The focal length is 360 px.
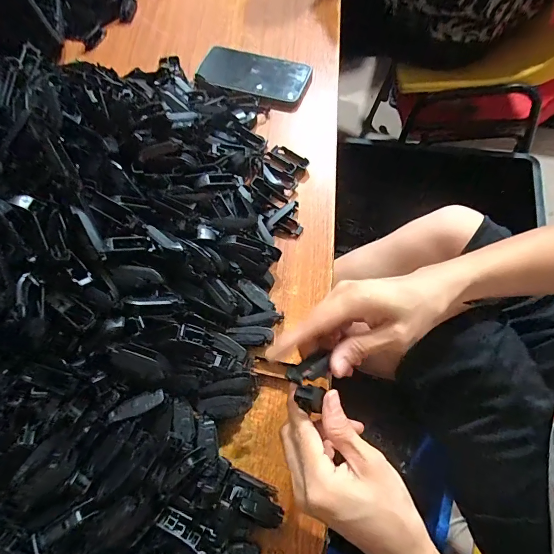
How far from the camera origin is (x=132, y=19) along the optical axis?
2.007 feet

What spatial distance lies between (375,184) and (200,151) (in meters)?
0.57

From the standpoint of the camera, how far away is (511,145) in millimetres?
829

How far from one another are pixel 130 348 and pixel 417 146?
0.78m

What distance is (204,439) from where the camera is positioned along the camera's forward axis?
0.32 meters

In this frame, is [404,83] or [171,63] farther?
[404,83]

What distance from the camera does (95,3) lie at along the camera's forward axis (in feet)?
1.99

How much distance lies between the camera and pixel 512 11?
0.68m

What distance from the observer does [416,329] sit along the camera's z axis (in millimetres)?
259

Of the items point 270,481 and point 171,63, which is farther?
point 171,63

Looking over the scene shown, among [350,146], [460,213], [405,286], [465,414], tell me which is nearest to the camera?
[405,286]

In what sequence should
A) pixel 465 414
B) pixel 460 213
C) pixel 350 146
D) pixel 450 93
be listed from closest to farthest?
pixel 465 414 < pixel 460 213 < pixel 450 93 < pixel 350 146

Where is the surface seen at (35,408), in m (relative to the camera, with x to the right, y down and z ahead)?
(-0.204, 0.111, 0.304)

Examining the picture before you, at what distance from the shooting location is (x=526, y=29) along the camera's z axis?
736 mm

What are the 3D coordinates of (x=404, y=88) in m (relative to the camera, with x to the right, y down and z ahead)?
(0.275, -0.407, 0.784)

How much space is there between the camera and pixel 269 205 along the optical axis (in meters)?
0.43

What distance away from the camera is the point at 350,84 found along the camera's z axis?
4.099 feet

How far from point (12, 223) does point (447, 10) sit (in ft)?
2.48

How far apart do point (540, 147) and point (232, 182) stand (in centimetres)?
115.6

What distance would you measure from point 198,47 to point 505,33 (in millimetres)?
592

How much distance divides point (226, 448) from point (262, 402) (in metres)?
0.05

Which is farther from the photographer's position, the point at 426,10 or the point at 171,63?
the point at 426,10

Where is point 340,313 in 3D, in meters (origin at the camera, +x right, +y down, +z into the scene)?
(0.044, 0.025, 0.251)
